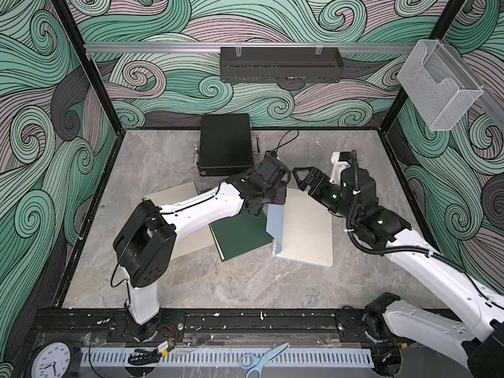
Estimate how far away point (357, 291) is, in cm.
81.3
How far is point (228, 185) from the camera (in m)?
0.612
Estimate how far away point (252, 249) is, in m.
0.888
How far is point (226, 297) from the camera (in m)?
0.802
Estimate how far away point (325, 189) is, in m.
0.690
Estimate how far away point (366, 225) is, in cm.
55.7
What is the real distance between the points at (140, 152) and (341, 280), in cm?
86.9
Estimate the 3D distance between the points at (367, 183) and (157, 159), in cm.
82.3
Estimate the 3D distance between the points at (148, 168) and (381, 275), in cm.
87.9
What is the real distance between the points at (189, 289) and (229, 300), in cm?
11.8
